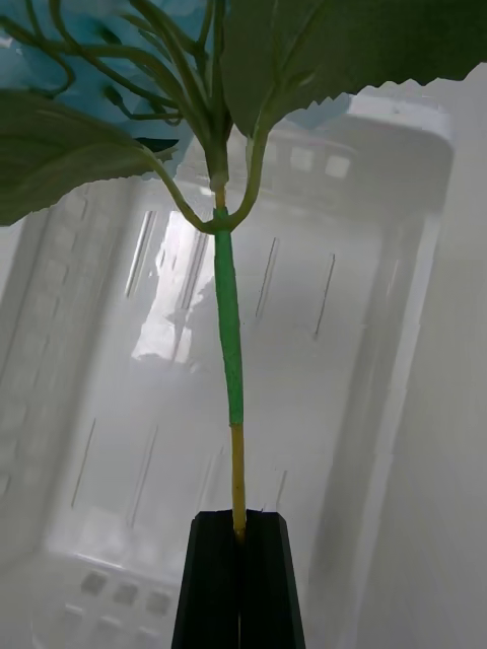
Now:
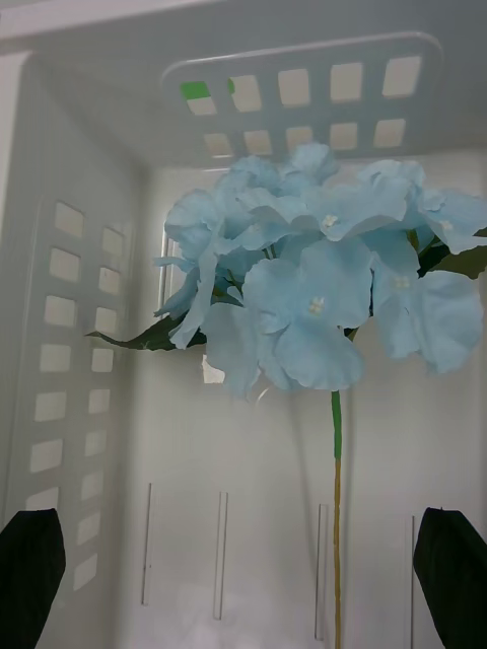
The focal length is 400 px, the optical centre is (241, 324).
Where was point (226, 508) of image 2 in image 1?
[152, 445]
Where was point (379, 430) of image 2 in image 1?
[276, 405]
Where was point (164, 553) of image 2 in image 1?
[96, 472]
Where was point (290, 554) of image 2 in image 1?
[194, 484]
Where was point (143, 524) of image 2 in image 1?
[83, 449]
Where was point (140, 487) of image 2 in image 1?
[86, 419]
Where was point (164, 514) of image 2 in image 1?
[102, 443]
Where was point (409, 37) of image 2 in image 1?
[346, 145]
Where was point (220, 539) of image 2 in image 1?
[143, 467]
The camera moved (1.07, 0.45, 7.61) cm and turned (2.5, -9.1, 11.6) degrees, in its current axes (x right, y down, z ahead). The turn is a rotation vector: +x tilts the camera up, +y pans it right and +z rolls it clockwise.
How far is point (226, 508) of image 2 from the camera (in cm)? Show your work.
Same point in image 1: (152, 445)
Lens distortion: small
Without the rotation = (152, 445) rotated by (-2.5, 9.1, -11.6) degrees = (243, 471)
Parallax in y = 471 − 508 = -37 px
Pixels from centre = 471 − 324 = 147 px
Depth = (focal length × move down − pixels from centre × move ahead) ÷ parallax = (400 × 0.45 − 147 × 7.61) ÷ (-37) = (180 − 1118.67) ÷ (-37) = -938.67 ÷ (-37) = 25.4 cm
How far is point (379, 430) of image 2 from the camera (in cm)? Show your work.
Same point in image 1: (276, 405)
Lens distortion: small
Without the rotation = (276, 405) rotated by (-2.5, 9.1, -11.6) degrees = (360, 410)
Parallax in y = 410 − 430 = -20 px
Pixels from centre = 410 − 324 = 86 px
Depth = (focal length × move down − pixels from centre × move ahead) ÷ parallax = (400 × 0.45 − 86 × 7.61) ÷ (-20) = (180 − 654.46) ÷ (-20) = -474.46 ÷ (-20) = 23.7 cm
